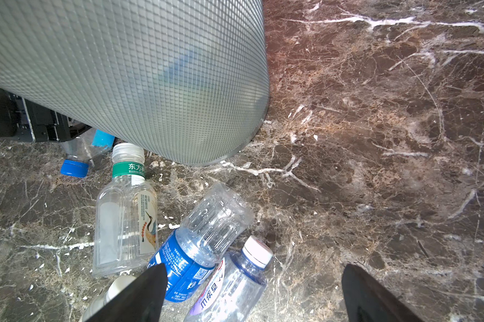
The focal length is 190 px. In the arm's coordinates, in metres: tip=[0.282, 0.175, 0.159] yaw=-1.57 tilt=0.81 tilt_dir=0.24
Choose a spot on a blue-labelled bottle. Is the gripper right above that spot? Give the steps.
Blue-labelled bottle: pixel (185, 256)
Spot straight below the gripper: (279, 250)
Gap right in the picture ≈ -0.090 m
Gap up in the picture ≈ -0.001 m
Picture right, in the arm's axes = (cos(yaw), sin(yaw)) = (cos(-1.57), sin(-1.57)) = (0.001, -1.000)
Picture up, in the arm's axes = (-sin(yaw), cos(yaw)) = (1.000, 0.001)
Move = gap right × picture right + gap up × picture up = -0.090 × (0.001, -1.000) + (-0.001) × (1.000, 0.001) = (-0.001, 0.090) m
Goal = tip + move = (0.282, 0.175) + (-0.001, 0.090) = (0.281, 0.265) m
Length of the move = √((-0.001)² + 0.090²) = 0.090 m
Lined up (within 0.02 m)? 0.090 ≥ 0.02, so no
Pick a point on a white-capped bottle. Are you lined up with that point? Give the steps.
White-capped bottle: pixel (237, 287)
Spot straight below the gripper: (279, 250)
Gap right in the picture ≈ -0.038 m
Gap up in the picture ≈ -0.028 m
Picture right, in the arm's axes = (cos(yaw), sin(yaw)) = (cos(-1.57), sin(-1.57)) = (0.001, -1.000)
Picture up, in the arm's axes = (-sin(yaw), cos(yaw)) = (1.000, 0.001)
Move = gap right × picture right + gap up × picture up = -0.038 × (0.001, -1.000) + (-0.028) × (1.000, 0.001) = (-0.028, 0.038) m
Goal = tip + move = (0.282, 0.175) + (-0.028, 0.038) = (0.254, 0.213) m
Length of the move = √((-0.028)² + 0.038²) = 0.047 m
Lined up (within 0.02 m)? 0.047 ≥ 0.02, so no
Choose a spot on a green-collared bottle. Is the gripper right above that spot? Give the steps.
Green-collared bottle: pixel (123, 222)
Spot straight below the gripper: (279, 250)
Gap right in the picture ≈ -0.180 m
Gap up in the picture ≈ 0.032 m
Picture right, in the arm's axes = (cos(yaw), sin(yaw)) = (cos(-1.57), sin(-1.57)) = (0.001, -1.000)
Picture up, in the arm's axes = (-sin(yaw), cos(yaw)) = (1.000, 0.001)
Move = gap right × picture right + gap up × picture up = -0.180 × (0.001, -1.000) + 0.032 × (1.000, 0.001) = (0.032, 0.180) m
Goal = tip + move = (0.282, 0.175) + (0.032, 0.180) = (0.314, 0.355) m
Length of the move = √(0.032² + 0.180²) = 0.183 m
Lined up (within 0.02 m)? 0.183 ≥ 0.02, so no
